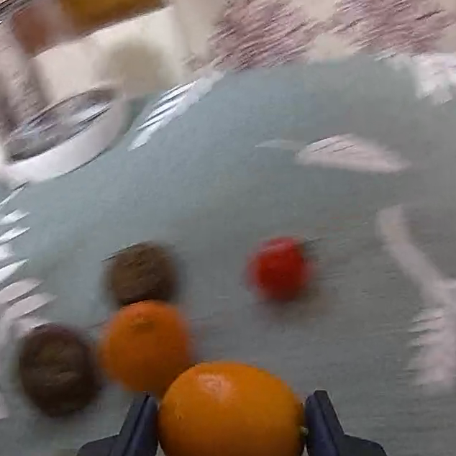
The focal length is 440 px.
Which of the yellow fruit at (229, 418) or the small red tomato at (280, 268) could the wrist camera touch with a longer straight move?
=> The small red tomato
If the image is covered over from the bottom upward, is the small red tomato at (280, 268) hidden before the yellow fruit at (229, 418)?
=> No
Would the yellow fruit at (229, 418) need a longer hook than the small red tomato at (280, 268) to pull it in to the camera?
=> No
